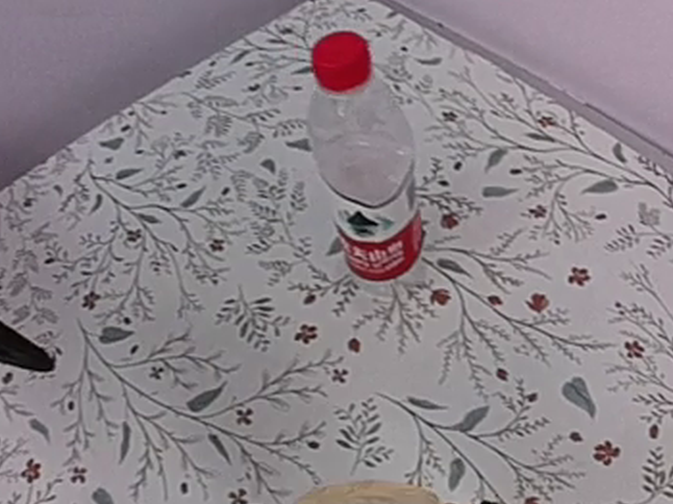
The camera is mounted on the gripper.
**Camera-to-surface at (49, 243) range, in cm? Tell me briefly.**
Depth: 61.6 cm.

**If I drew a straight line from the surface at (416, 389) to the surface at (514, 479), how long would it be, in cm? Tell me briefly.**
About 9.5 cm, straight-line.

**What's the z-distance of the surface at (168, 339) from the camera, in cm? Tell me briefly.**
It's 52.1 cm away.

